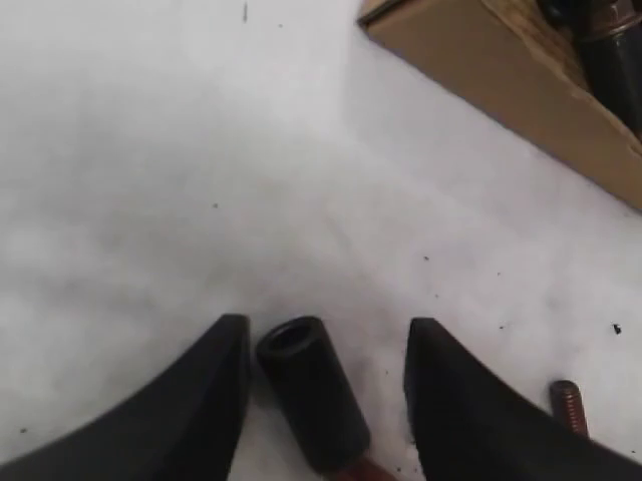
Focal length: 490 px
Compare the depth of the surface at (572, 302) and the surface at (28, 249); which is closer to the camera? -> the surface at (28, 249)
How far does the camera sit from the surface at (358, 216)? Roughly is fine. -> about 14 centimetres
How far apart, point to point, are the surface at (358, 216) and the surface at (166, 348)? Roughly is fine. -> about 6 centimetres
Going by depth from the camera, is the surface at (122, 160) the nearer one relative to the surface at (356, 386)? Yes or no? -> yes
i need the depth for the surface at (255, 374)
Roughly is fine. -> about 12 centimetres
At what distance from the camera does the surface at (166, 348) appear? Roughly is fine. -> about 12 centimetres
